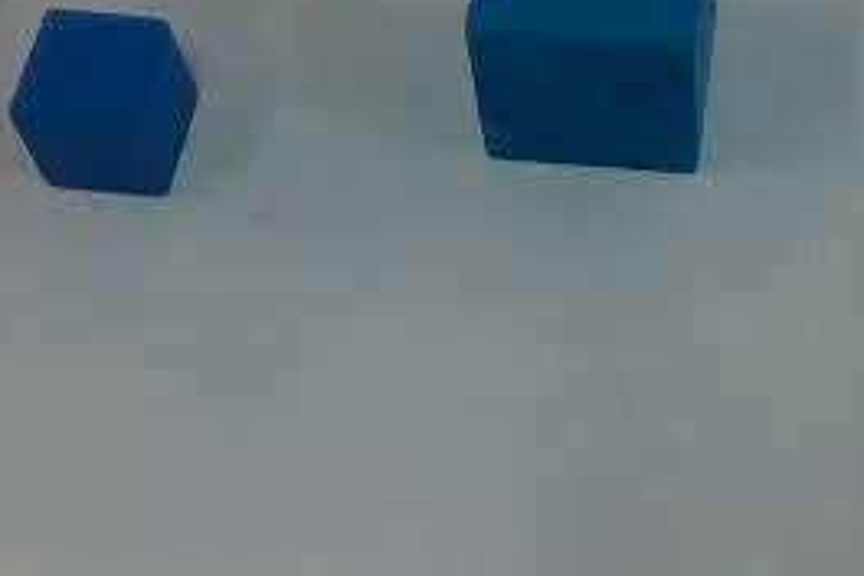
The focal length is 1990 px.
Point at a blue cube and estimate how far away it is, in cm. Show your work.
Pixel: (103, 103)
Endpoints: (19, 92), (191, 112)
Size in pixels = sqrt((191 - 19)^2 + (112 - 92)^2) = 173 px
True size ≈ 3.8 cm
Distance from the camera = focal length * true size / size in pixels = 1990 * 3.8 / 173 = 43.7 cm
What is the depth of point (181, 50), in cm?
47.8
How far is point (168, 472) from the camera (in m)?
0.405
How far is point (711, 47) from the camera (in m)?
0.476
